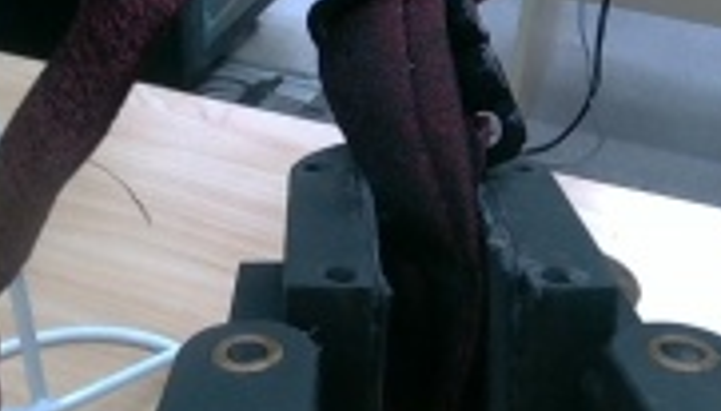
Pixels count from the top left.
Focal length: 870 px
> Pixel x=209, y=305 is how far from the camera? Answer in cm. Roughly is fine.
approximately 37 centimetres
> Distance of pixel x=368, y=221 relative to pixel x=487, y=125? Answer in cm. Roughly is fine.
approximately 2 centimetres
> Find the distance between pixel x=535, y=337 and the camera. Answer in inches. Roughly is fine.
approximately 3 inches
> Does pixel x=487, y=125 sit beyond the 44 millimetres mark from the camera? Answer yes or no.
yes
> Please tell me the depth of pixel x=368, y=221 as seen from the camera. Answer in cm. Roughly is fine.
approximately 9 centimetres
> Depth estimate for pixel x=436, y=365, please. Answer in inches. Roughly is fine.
approximately 3 inches
